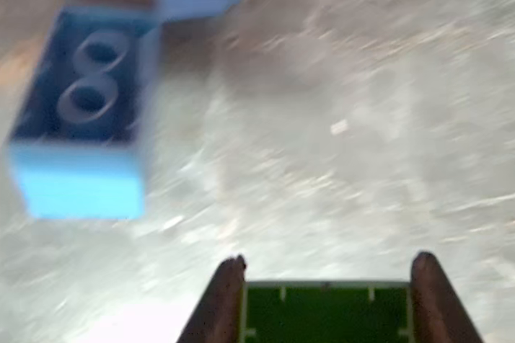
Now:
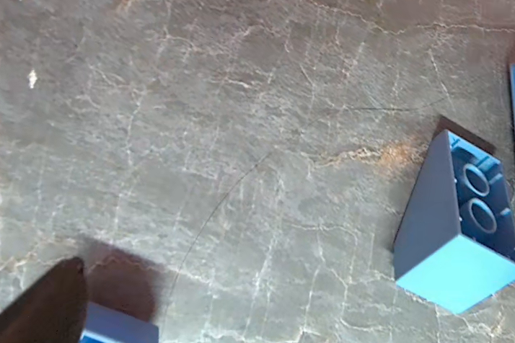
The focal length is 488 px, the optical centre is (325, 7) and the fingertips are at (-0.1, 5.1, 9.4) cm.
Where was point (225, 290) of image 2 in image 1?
out of view
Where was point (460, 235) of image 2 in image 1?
[20, 142]
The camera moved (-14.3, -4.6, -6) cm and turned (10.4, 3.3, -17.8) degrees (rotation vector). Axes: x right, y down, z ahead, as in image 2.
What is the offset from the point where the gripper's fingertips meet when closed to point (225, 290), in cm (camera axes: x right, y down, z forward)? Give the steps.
In image 1: out of view, so can't triangulate
Estimated depth ≈ 18.2 cm
Right of the camera ≈ -3.7 cm
Down from the camera ≈ 9.9 cm
Offset = (right, down, depth) - fingertips = (-3.7, 9.9, 18.2) - (-0.1, 5.1, 9.4) = (-3.6, 4.8, 8.8) cm
Between the fingers? no
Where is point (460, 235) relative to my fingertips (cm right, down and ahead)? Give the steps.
In image 1: (20, 142)
Lens distortion: small
With the camera's turn undone = (20, 142) rotated by (-10.4, -3.3, 17.8) degrees = (-82, 132)
Disparity in x = -82 - 460 = -542 px
Pixels from centre = -82 - 325 = -407 px
Depth = (focal length * move right - pixels from centre * move ahead) / disparity = (488 * (-14.3) - (-407) * (-6)) / (-542) = (-6978.4 - 2442) / (-542) = -9420.4 / (-542) = 17.4 cm
Right of the camera ≈ 4.8 cm
Down from the camera ≈ 7.6 cm
Offset = (right, down, depth) - fingertips = (4.8, 7.6, 17.4) - (-0.1, 5.1, 9.4) = (4.9, 2.5, 8.0) cm
Between the fingers? no
